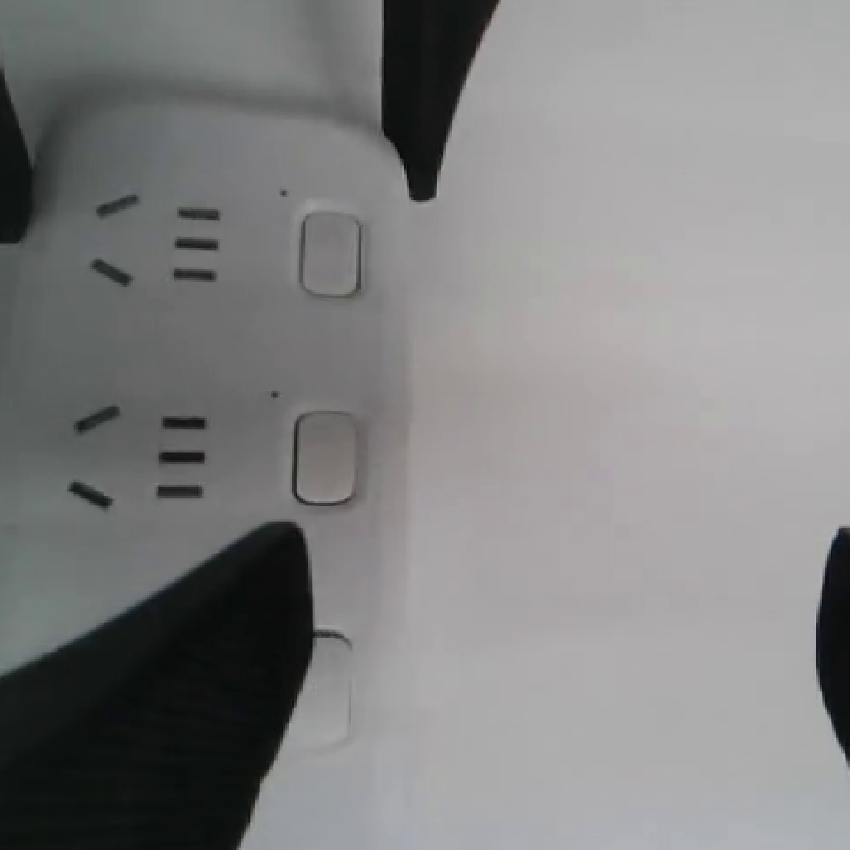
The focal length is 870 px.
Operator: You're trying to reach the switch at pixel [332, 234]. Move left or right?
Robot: left
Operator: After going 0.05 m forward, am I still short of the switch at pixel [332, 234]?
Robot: Yes
